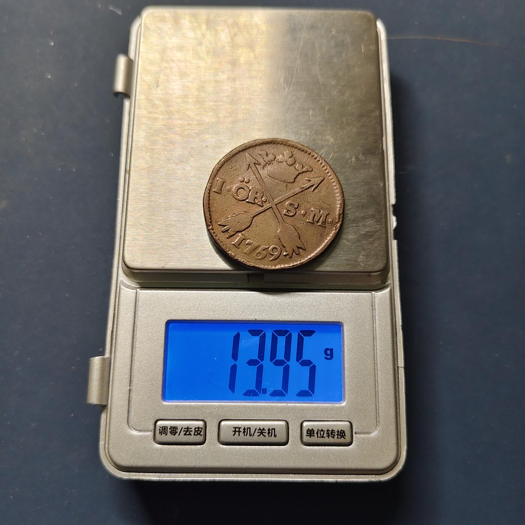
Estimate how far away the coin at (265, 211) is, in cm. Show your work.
Edges: (203, 203), (343, 203)
Real size ≈ 3.1 cm
Size in the image = 343 - 203 = 140 px
Focal length ≈ 460 px
Distance = focal length * real size / size in the image = 460 * 3.1 / 140 = 10.2 cm
